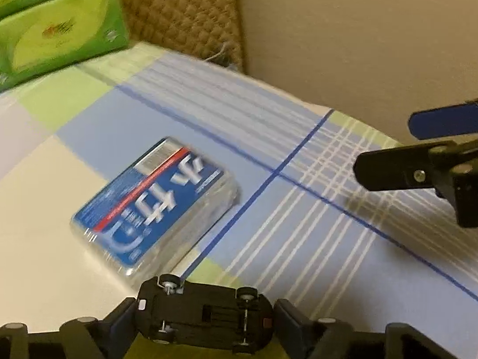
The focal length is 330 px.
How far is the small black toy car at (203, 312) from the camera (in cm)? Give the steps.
Real size: about 2.8 cm
Opposite edges: (198, 347), (209, 284)
Size in pixels = sqrt((209 - 198)^2 + (347 - 284)^2) = 64 px
Distance from the camera = focal length * real size / size in pixels = 330 * 2.8 / 64 = 14.4 cm
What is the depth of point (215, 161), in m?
0.222
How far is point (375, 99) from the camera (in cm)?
66.3
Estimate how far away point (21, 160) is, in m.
0.240
